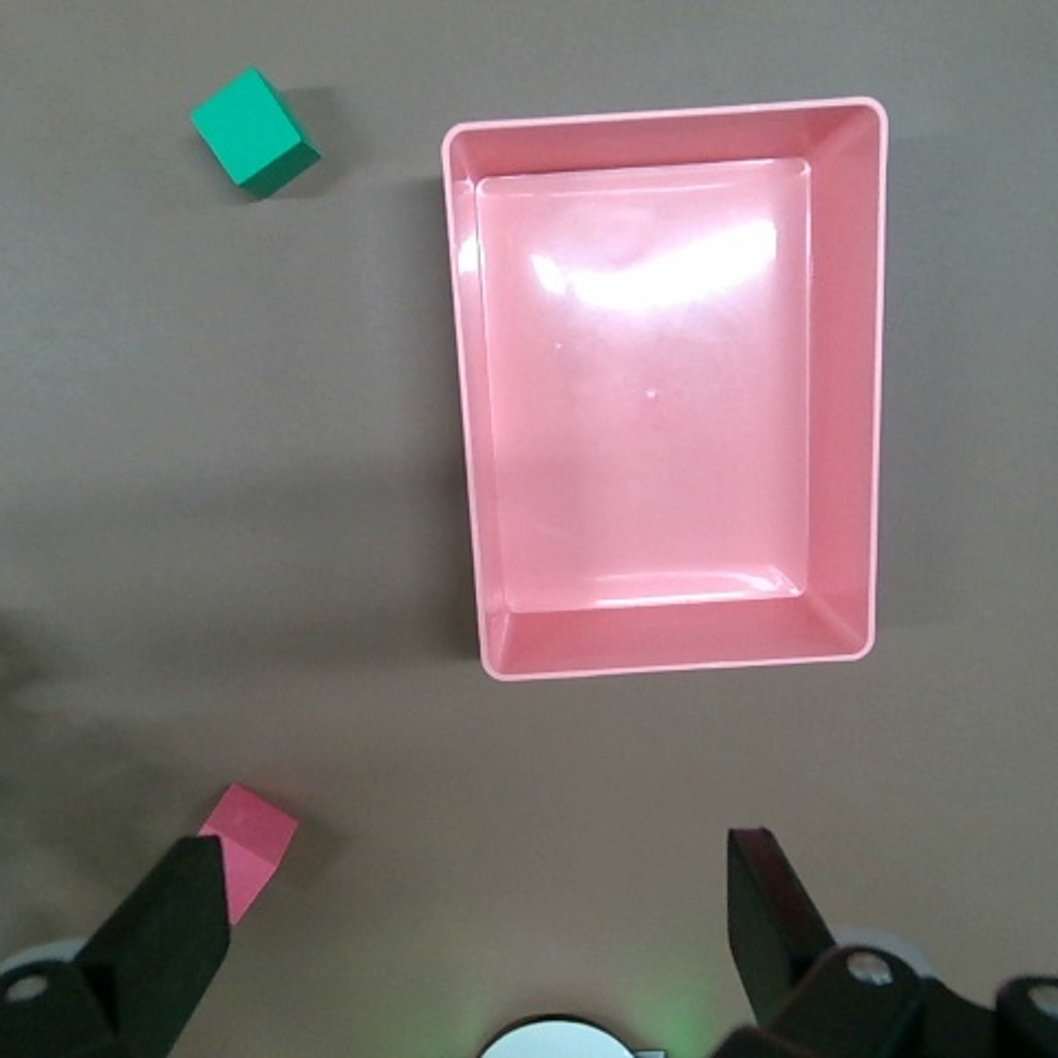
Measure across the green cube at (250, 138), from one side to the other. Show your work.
Actual size ≈ 5.0 cm
Edge pixels: (220, 160), (288, 111)
Size in pixels = √((288 − 220)² + (160 − 111)²) = 84 px
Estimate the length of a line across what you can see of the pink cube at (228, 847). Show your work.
Actual size ≈ 6.1 cm
Edge pixels: (200, 829), (272, 876)
Size in pixels = √((272 − 200)² + (876 − 829)²) = 86 px
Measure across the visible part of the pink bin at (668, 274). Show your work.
Actual size ≈ 32.1 cm
Edge pixels: (662, 113), (698, 667)
Size in pixels = √((698 − 662)² + (667 − 113)²) = 555 px
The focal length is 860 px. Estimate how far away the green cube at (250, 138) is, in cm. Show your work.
Depth = focal length × actual size / size in pixels = 860 × 5.0 / 84 = 51.2 cm
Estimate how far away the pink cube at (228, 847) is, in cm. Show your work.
Depth = focal length × actual size / size in pixels = 860 × 6.1 / 86 = 61.0 cm
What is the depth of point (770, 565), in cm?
60.8
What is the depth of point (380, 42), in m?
0.53
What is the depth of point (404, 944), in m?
0.69
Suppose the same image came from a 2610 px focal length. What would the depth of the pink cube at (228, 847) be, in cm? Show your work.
Depth = focal length × actual size / size in pixels = 2610 × 6.1 / 86 = 185.1 cm
